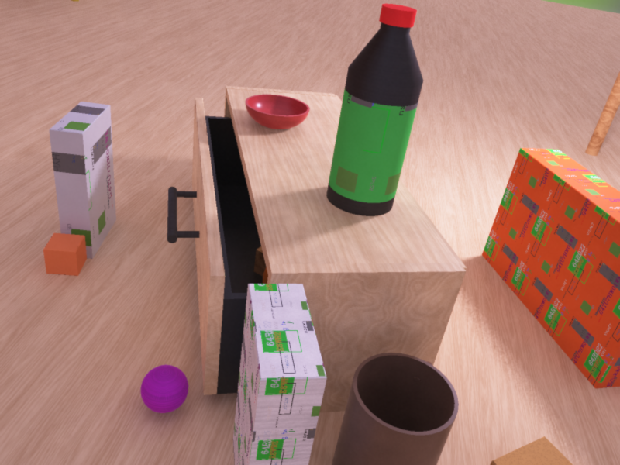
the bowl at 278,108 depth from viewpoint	74 cm
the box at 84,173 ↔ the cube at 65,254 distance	10 cm
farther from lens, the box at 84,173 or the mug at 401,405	the box
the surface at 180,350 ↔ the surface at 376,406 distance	22 cm
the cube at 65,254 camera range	64 cm
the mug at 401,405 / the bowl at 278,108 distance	43 cm
